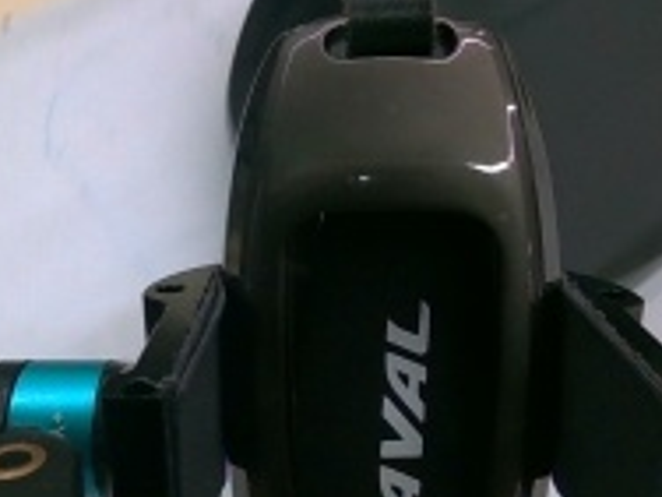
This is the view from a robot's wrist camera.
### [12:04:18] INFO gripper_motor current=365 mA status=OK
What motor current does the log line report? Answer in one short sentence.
The log line reports a motor current of 365 mA.

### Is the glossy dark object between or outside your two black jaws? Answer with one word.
Between

### How far is the point at 487,206 located from the glossy dark-brown car key fob at pixel 392,347?
Approx. 0.7 in

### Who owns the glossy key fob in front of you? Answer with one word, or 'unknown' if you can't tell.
Unknown

### What distance is the point at 639,396 from the camera at?
Approx. 2.8 in

### ok so the point at 399,202 and the point at 22,244, which one is further away from the camera in this shot
The point at 22,244

### So how far away from us is the glossy dark-brown car key fob at pixel 392,347 in this picture?
Approx. 3.3 in

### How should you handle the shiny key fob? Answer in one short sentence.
Hold it gently but firmly so the glossy surface doesn't slip or get scratched.

